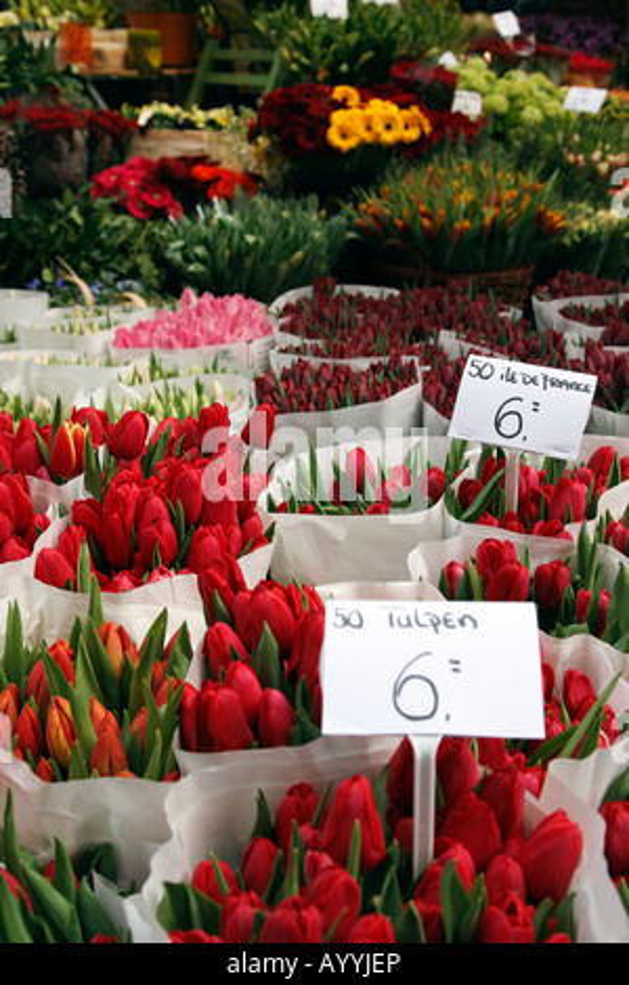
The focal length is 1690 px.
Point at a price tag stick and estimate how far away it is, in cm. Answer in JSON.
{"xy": [424, 799], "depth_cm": 118.5}
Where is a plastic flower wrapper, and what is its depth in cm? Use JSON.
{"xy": [361, 860], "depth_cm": 120.2}
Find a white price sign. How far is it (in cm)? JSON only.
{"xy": [430, 669], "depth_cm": 119.9}
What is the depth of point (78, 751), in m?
1.296
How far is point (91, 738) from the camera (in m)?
1.319
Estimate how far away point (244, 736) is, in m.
1.309
